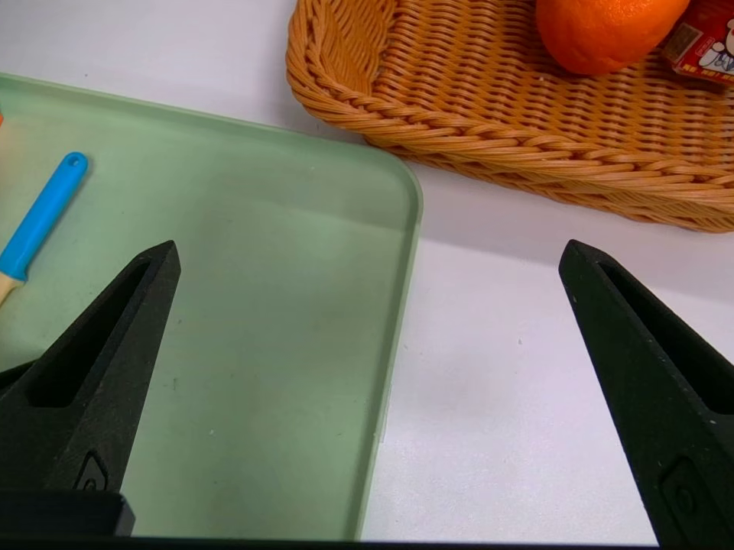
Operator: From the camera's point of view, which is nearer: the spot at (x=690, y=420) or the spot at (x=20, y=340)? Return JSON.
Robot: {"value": "spot at (x=690, y=420)"}
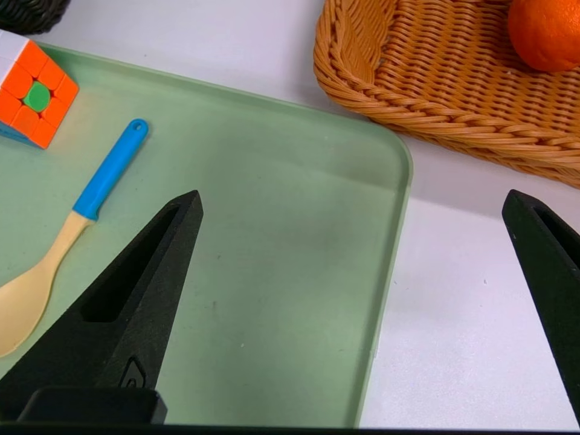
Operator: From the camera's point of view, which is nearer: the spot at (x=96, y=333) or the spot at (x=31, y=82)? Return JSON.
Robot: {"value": "spot at (x=96, y=333)"}
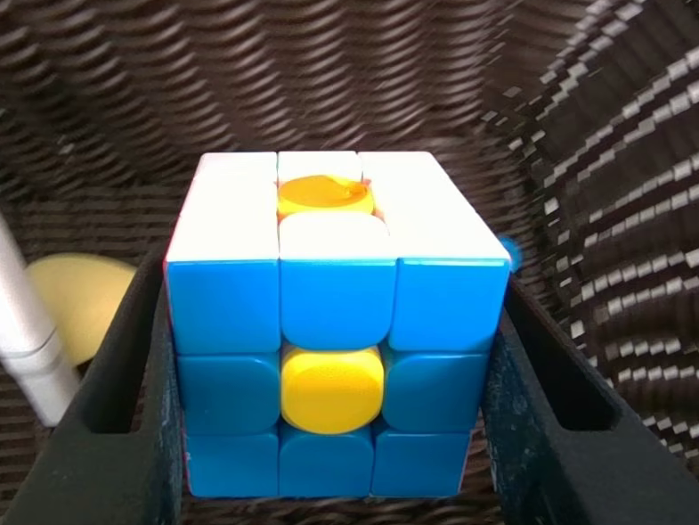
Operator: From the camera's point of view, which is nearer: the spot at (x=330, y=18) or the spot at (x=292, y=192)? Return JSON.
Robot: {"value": "spot at (x=292, y=192)"}
